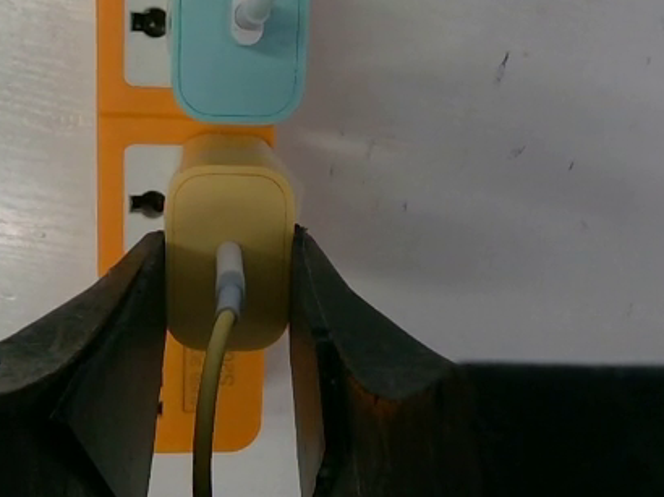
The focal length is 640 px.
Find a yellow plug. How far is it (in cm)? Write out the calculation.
Location: (229, 188)
Opposite edges: (168, 240), (290, 245)
Span in the image = √((290 − 168)² + (245 − 240)²) = 122 px
Actual span ≈ 2.6 cm
Distance = focal length × actual span / span in the image = 640 × 2.6 / 122 = 13.6 cm
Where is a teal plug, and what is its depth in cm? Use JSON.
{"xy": [235, 76], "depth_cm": 13.0}
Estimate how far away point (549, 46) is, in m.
0.209
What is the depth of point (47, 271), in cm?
21.0
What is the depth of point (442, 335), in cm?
22.5
